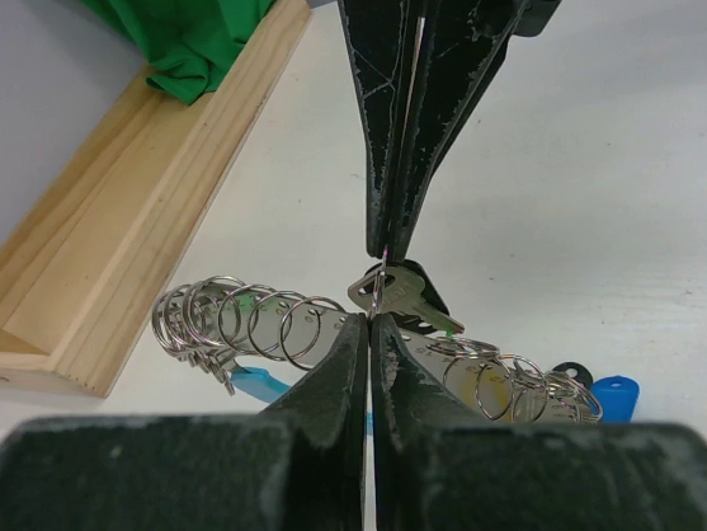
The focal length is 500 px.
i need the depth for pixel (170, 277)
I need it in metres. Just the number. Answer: 0.462
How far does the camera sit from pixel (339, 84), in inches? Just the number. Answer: 21.4
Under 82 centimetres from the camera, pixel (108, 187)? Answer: yes
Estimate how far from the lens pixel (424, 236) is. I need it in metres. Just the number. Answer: 0.354
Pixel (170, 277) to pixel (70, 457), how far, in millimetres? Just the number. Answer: 454
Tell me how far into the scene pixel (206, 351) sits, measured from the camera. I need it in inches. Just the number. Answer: 6.6
